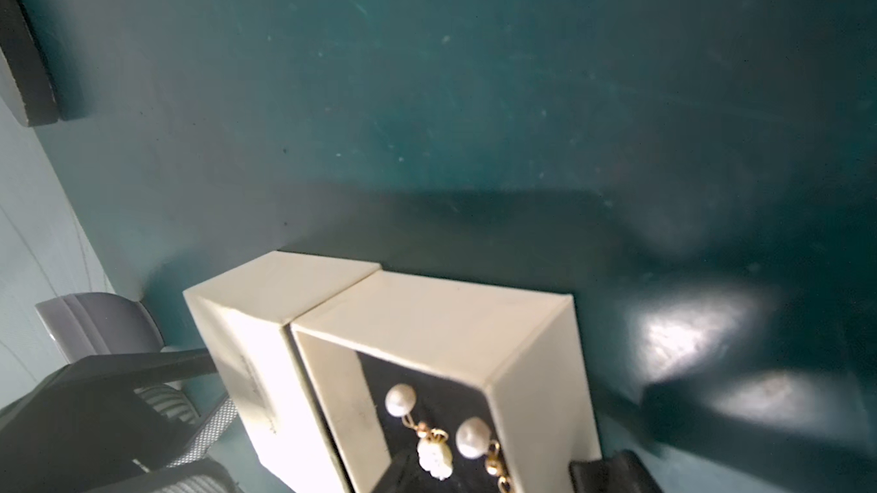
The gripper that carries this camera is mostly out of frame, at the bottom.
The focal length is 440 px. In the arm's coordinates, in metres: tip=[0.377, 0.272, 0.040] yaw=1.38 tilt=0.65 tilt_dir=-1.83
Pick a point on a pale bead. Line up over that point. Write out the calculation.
Pale bead: pixel (400, 398)
Spot straight below the gripper: (502, 483)
Offset right in the image: about -0.041 m
Offset up in the image: about -0.006 m (as if seen from straight overhead; perspective puts the point's pixel above the landing spot)
Image right, in the arm's axes = (cos(yaw), sin(yaw)) = (cos(1.38), sin(1.38)) = (0.190, 0.982)
Image up, in the arm's axes = (-sin(yaw), cos(yaw)) = (-0.982, 0.190)
Move = offset right * image right + offset up * image up = -0.041 * (0.190, 0.982) + (-0.006) * (-0.982, 0.190) = (-0.002, -0.041) m
Goal = tip + move = (0.377, 0.272) + (-0.002, -0.041) = (0.375, 0.231) m
Length of the move = sqrt((-0.002)^2 + (-0.041)^2) = 0.041 m
Lined up before moving (within 0.02 m)? 0.041 >= 0.02, so no
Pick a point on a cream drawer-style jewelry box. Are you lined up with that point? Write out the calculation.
Cream drawer-style jewelry box: pixel (293, 315)
Spot straight below the gripper: (502, 483)
Offset right in the image: about -0.073 m
Offset up in the image: about 0.013 m
Image right, in the arm's axes = (cos(yaw), sin(yaw)) = (cos(1.38), sin(1.38)) = (0.190, 0.982)
Image up, in the arm's axes = (-sin(yaw), cos(yaw)) = (-0.982, 0.190)
Move = offset right * image right + offset up * image up = -0.073 * (0.190, 0.982) + 0.013 * (-0.982, 0.190) = (-0.027, -0.069) m
Goal = tip + move = (0.377, 0.272) + (-0.027, -0.069) = (0.350, 0.203) m
Length of the move = sqrt((-0.027)^2 + (-0.069)^2) = 0.074 m
Lined up (within 0.02 m)? 0.074 >= 0.02, so no
